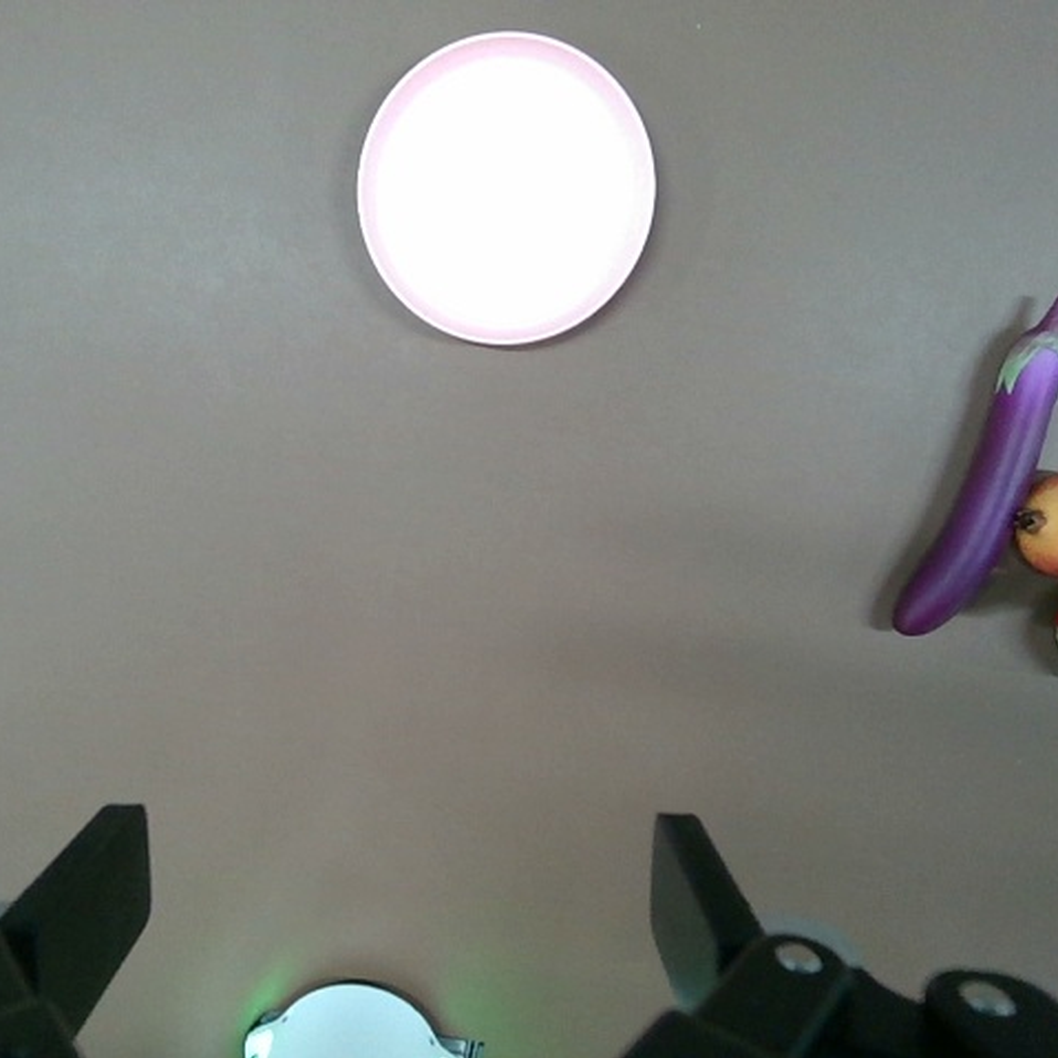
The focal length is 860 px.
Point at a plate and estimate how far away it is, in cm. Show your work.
Pixel: (504, 188)
Opposite edges: (358, 187), (654, 187)
Span in pixels = 654 - 358 = 296 px
Real span ≈ 19.8 cm
Distance = focal length * real span / span in pixels = 860 * 19.8 / 296 = 57.5 cm
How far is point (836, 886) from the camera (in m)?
0.69
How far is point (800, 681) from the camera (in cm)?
65.4
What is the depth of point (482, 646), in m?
0.66
